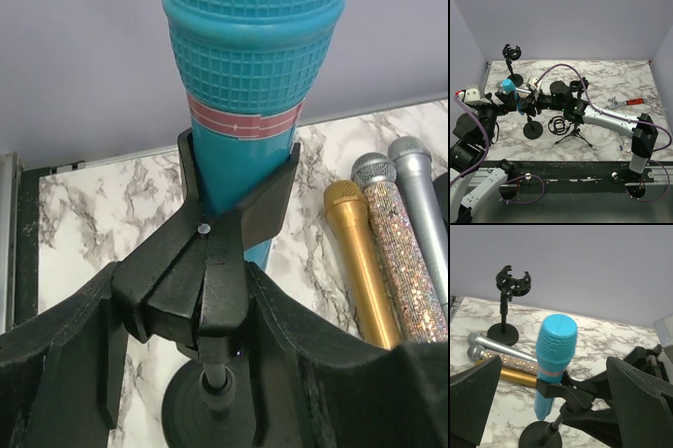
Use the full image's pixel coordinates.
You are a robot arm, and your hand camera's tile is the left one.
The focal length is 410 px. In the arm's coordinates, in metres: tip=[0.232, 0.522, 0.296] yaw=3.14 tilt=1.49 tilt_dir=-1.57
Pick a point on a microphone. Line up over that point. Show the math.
Microphone: at (255, 51)
Where the gripper would land: (184, 271)
Offset right in the picture ≈ 0.022 m
Offset up in the picture ≈ 0.013 m
Picture right, in the arm's axes = (cos(yaw), sin(yaw)) = (cos(3.14), sin(3.14)) = (-1.000, 0.002)
Picture up, in the arm's axes = (-sin(yaw), cos(yaw)) = (-0.002, -1.000)
Move = offset right × picture right + offset up × picture up = 0.022 × (-1.000, 0.002) + 0.013 × (-0.002, -1.000) = (-0.022, -0.013) m
Target = tip + move = (0.232, 0.522) + (-0.022, -0.013) = (0.210, 0.509) m
Length of the move = √((-0.022)² + (-0.013)²) = 0.026 m
Lined up already (within 0.02 m)? 0.026 ≥ 0.02, so no
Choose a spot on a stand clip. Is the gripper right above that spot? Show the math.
Stand clip: at (200, 267)
Where the gripper would land: (184, 271)
Offset right in the picture ≈ 0.008 m
Offset up in the picture ≈ -0.015 m
Picture right, in the arm's axes = (cos(yaw), sin(yaw)) = (cos(3.14), sin(3.14)) = (-1.000, 0.002)
Picture up, in the arm's axes = (-sin(yaw), cos(yaw)) = (-0.002, -1.000)
Move = offset right × picture right + offset up × picture up = 0.008 × (-1.000, 0.002) + (-0.015) × (-0.002, -1.000) = (-0.008, 0.015) m
Target = tip + move = (0.232, 0.522) + (-0.008, 0.015) = (0.224, 0.537) m
Length of the move = √((-0.008)² + 0.015²) = 0.017 m
Lined up (within 0.02 m)? 0.017 < 0.02, so yes
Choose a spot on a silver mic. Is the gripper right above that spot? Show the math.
Silver mic: at (431, 236)
Where the gripper would land: (184, 271)
Offset right in the picture ≈ 0.242 m
Offset up in the picture ≈ 0.157 m
Picture right, in the arm's axes = (cos(yaw), sin(yaw)) = (cos(3.14), sin(3.14)) = (-1.000, 0.002)
Picture up, in the arm's axes = (-sin(yaw), cos(yaw)) = (-0.002, -1.000)
Move = offset right × picture right + offset up × picture up = 0.242 × (-1.000, 0.002) + 0.157 × (-0.002, -1.000) = (-0.242, -0.157) m
Target = tip + move = (0.232, 0.522) + (-0.242, -0.157) = (-0.010, 0.365) m
Length of the move = √((-0.242)² + (-0.157)²) = 0.288 m
Lined up (within 0.02 m)? 0.288 ≥ 0.02, so no
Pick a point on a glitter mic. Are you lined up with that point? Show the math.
Glitter mic: at (405, 267)
Where the gripper would land: (184, 271)
Offset right in the picture ≈ 0.203 m
Offset up in the picture ≈ 0.120 m
Picture right, in the arm's axes = (cos(yaw), sin(yaw)) = (cos(3.14), sin(3.14)) = (-1.000, 0.002)
Picture up, in the arm's axes = (-sin(yaw), cos(yaw)) = (-0.002, -1.000)
Move = offset right × picture right + offset up × picture up = 0.203 × (-1.000, 0.002) + 0.120 × (-0.002, -1.000) = (-0.203, -0.120) m
Target = tip + move = (0.232, 0.522) + (-0.203, -0.120) = (0.029, 0.402) m
Length of the move = √((-0.203)² + (-0.120)²) = 0.236 m
Lined up (within 0.02 m)? 0.236 ≥ 0.02, so no
